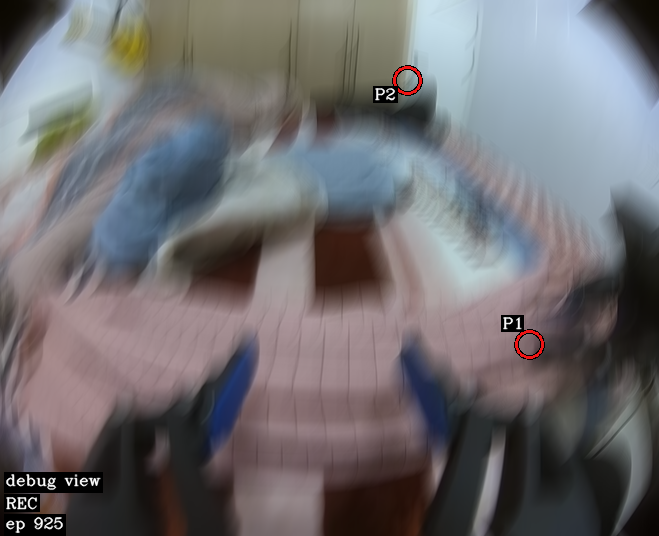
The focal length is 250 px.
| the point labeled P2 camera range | 190.1 centimetres |
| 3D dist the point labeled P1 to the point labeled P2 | 278.6 centimetres |
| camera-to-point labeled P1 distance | 15.5 centimetres |
